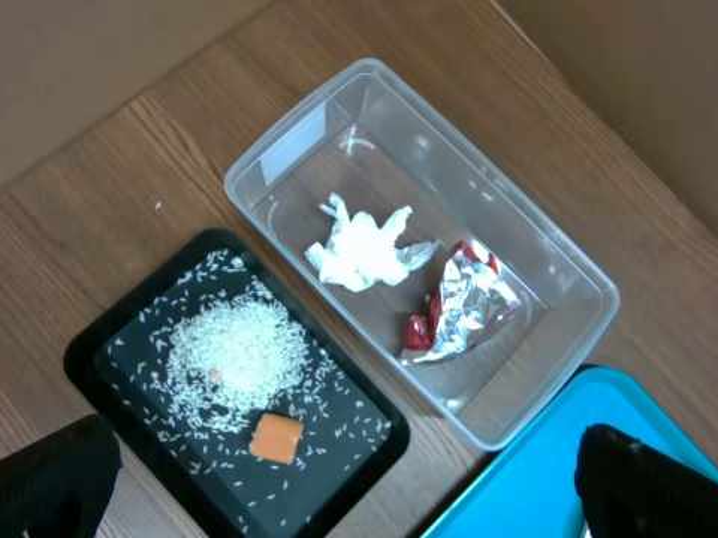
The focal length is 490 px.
Judging by eye, the surface at x=602, y=396 is 50 cm from the camera.
Measured from the camera, the surface at x=640, y=422 is 50 cm away.
The range from the camera to the surface at x=669, y=465 is 8 cm.
From the surface at x=558, y=289 to the surface at x=669, y=465 it is 43 cm.
